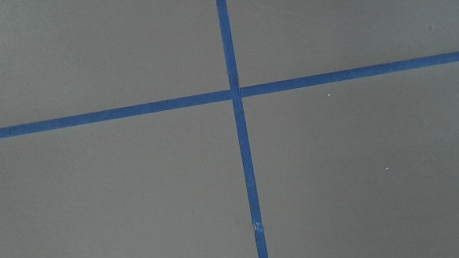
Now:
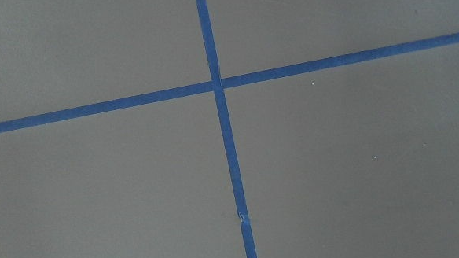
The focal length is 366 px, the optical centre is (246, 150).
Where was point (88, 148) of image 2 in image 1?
[105, 152]
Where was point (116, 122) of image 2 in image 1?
[134, 127]
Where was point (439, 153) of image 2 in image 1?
[449, 166]
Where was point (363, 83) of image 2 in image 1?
[377, 96]
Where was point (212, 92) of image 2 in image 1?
[230, 100]
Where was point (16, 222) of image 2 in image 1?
[31, 224]
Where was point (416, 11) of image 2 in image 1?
[430, 27]
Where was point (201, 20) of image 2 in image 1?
[221, 29]
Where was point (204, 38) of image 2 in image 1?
[224, 47]
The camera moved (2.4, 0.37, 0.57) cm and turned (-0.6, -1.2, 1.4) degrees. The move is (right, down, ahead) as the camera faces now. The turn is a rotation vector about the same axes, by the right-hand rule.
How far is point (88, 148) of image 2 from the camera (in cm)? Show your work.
Match in image 1: (105, 152)
Lens distortion: small
With the camera's turn undone = (105, 152) rotated by (0.6, 1.2, -1.4) degrees = (114, 151)
Shift in x = 114 - 88 = 26 px
Pixels from centre = 114 - 246 = -132 px
Depth = (focal length · move right - pixels from centre · move ahead) / shift = (366 · 2.4 - (-132) · 0.57) / 26 = (878.4 - (-75.24)) / 26 = 953.64 / 26 = 36.7 cm
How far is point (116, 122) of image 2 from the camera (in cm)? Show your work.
Match in image 1: (134, 127)
Lens distortion: small
With the camera's turn undone = (134, 127) rotated by (0.6, 1.2, -1.4) degrees = (142, 126)
Shift in x = 142 - 116 = 26 px
Pixels from centre = 142 - 246 = -104 px
Depth = (focal length · move right - pixels from centre · move ahead) / shift = (366 · 2.4 - (-104) · 0.57) / 26 = (878.4 - (-59.28)) / 26 = 937.68 / 26 = 36.1 cm
